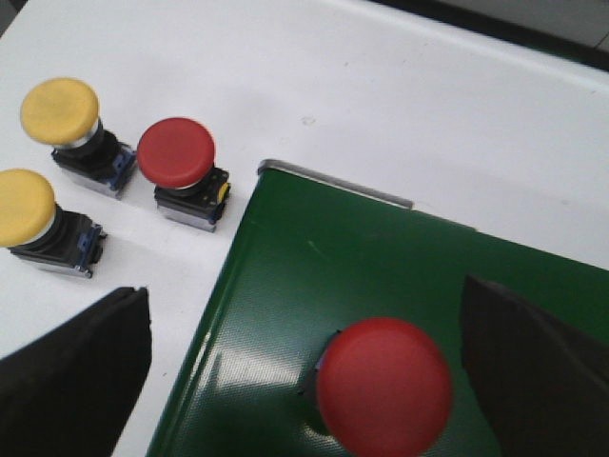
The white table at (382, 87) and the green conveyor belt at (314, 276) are 17.9 centimeters apart.
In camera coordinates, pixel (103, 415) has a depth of 8.0 centimeters.
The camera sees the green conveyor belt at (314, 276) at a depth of 21.6 centimeters.
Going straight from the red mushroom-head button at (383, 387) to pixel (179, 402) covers 10.8 centimeters.
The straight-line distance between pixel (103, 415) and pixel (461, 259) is 17.9 centimeters.
